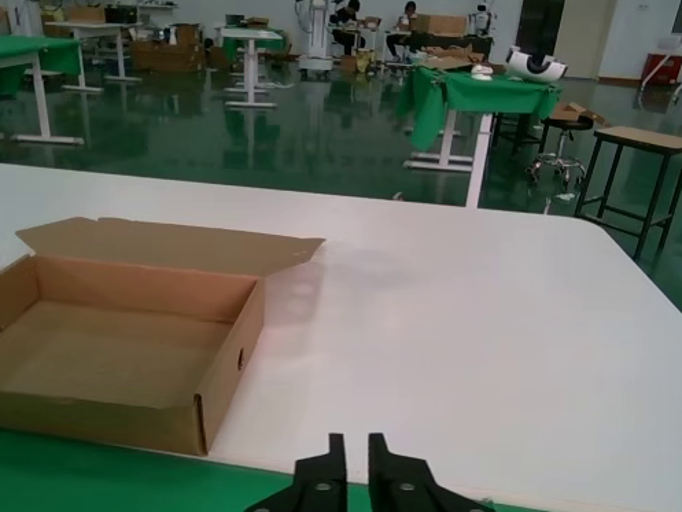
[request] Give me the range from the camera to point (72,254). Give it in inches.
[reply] I'd say 23 inches.
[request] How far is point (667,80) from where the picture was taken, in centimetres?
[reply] The camera is 691 centimetres from point (667,80).
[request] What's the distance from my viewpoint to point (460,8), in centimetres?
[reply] Close to 681 centimetres.
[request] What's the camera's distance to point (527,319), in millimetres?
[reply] That's 597 millimetres.
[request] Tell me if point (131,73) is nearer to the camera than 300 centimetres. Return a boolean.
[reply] false
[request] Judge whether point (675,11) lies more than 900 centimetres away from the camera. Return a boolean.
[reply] false
